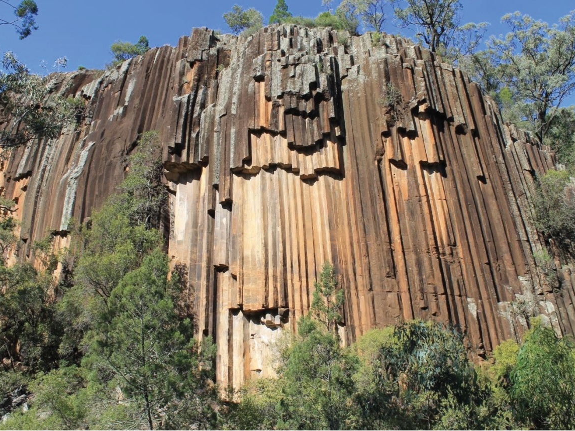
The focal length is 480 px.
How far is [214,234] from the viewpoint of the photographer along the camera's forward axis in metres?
18.4

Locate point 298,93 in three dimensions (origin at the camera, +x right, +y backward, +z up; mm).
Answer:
(426, -18917, 4862)

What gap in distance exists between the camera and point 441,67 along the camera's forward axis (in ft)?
67.7

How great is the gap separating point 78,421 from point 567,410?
37.0ft

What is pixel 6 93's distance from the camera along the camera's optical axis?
45.4 feet

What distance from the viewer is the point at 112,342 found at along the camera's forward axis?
42.7 ft

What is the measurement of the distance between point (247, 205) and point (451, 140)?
851 centimetres

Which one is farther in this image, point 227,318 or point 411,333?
point 227,318

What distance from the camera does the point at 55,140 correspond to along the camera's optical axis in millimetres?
27292

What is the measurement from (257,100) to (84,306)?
34.6 ft

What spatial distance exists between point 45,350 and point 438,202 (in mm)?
16326

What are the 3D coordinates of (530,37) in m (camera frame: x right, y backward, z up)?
(15.31, -30.34, 11.22)

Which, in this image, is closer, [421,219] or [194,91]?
[421,219]

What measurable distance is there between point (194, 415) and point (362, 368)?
4682mm

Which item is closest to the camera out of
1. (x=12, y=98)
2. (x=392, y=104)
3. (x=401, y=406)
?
(x=401, y=406)

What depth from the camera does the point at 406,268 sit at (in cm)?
1620

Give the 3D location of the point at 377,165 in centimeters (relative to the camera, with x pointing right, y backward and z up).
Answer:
(339, -1795, 190)

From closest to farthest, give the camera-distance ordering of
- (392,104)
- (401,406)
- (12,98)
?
(401,406) < (12,98) < (392,104)

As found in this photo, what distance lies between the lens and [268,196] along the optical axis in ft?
58.9

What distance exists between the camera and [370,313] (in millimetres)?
15426

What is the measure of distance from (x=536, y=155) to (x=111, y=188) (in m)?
19.2

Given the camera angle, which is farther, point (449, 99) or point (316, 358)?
point (449, 99)

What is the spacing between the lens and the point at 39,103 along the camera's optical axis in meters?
15.0
